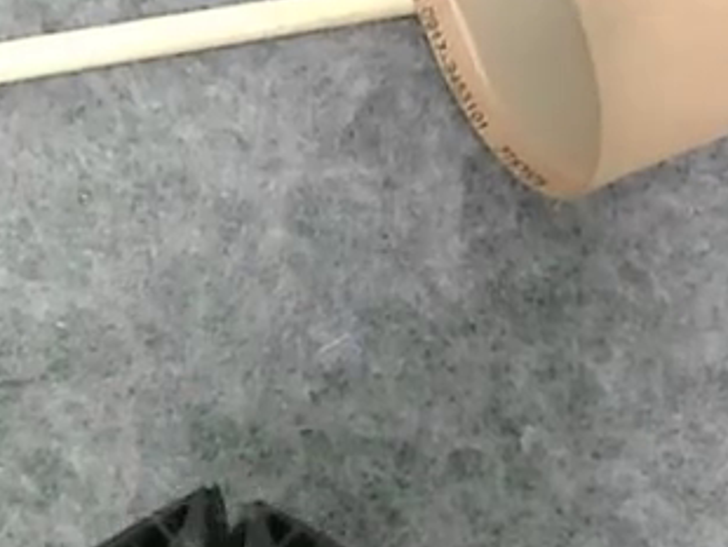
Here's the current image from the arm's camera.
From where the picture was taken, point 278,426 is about 15.2 centimetres away.
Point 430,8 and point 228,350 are 6.2 centimetres apart.
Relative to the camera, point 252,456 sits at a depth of 15.0 centimetres.
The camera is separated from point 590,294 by 16.8 centimetres.
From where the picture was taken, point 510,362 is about 16.2 centimetres away.
